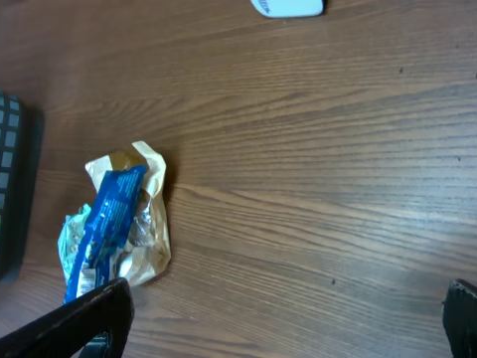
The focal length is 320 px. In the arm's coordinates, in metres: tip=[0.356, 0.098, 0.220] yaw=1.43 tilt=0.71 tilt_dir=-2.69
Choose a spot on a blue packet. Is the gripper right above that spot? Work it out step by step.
Blue packet: at (108, 222)
Going straight down, the gripper lands at: (393, 247)
Offset right in the image ≈ -0.310 m
Offset up in the image ≈ 0.023 m
Image right, in the arm's axes = (cos(yaw), sin(yaw)) = (cos(1.43), sin(1.43)) = (0.140, 0.990)
Image up, in the arm's axes = (-sin(yaw), cos(yaw)) = (-0.990, 0.140)
Move = offset right · image right + offset up · image up = -0.310 · (0.140, 0.990) + 0.023 · (-0.990, 0.140) = (-0.066, -0.304) m
New position = tip + move = (0.356, 0.098) + (-0.066, -0.304) = (0.290, -0.206) m
Distance to move = √((-0.066)² + (-0.304)²) = 0.311 m
Lined up (within 0.02 m)? 0.311 ≥ 0.02, so no
